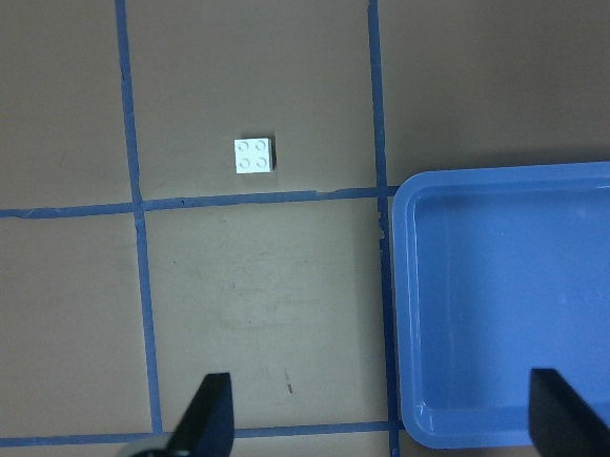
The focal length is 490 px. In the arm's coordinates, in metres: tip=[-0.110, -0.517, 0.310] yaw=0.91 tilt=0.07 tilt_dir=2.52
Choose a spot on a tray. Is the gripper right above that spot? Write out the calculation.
Tray: at (536, 300)
Spot straight below the gripper: (355, 251)
Gap right in the picture: about 0.178 m
Gap up in the picture: about -0.052 m
Picture right, in the arm's axes = (cos(yaw), sin(yaw)) = (cos(0.91), sin(0.91)) = (0.614, 0.790)
Picture up, in the arm's axes = (-sin(yaw), cos(yaw)) = (-0.790, 0.614)
Move = gap right * picture right + gap up * picture up = 0.178 * (0.614, 0.790) + (-0.052) * (-0.790, 0.614) = (0.150, 0.109) m
Target = tip + move = (-0.110, -0.517) + (0.150, 0.109) = (0.040, -0.408) m
Distance to move = sqrt(0.150^2 + 0.109^2) = 0.185 m
Lined up (within 0.02 m)? 0.185 >= 0.02, so no
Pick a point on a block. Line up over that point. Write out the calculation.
Block: at (255, 154)
Spot straight below the gripper: (355, 251)
Gap right in the picture: about -0.096 m
Gap up in the picture: about 0.098 m
Picture right, in the arm's axes = (cos(yaw), sin(yaw)) = (cos(0.91), sin(0.91)) = (0.614, 0.790)
Picture up, in the arm's axes = (-sin(yaw), cos(yaw)) = (-0.790, 0.614)
Move = gap right * picture right + gap up * picture up = -0.096 * (0.614, 0.790) + 0.098 * (-0.790, 0.614) = (-0.136, -0.016) m
Target = tip + move = (-0.110, -0.517) + (-0.136, -0.016) = (-0.246, -0.533) m
Distance to move = sqrt((-0.136)^2 + (-0.016)^2) = 0.137 m
Lined up to begin with (within 0.02 m)? 0.137 >= 0.02, so no
